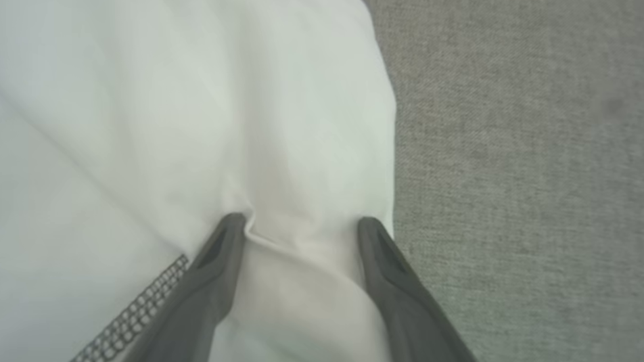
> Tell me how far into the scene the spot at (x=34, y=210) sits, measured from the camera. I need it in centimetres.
The camera is 8.8 centimetres from the spot at (x=34, y=210).
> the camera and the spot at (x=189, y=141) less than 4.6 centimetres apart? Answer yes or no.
no
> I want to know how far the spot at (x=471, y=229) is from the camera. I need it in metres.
It's roughly 0.107 metres from the lens.
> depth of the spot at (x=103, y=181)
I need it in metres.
It's about 0.094 metres away.
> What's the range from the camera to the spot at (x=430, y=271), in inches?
Roughly 4.0 inches.
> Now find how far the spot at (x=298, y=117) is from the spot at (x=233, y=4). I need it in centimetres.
Approximately 4.4 centimetres.
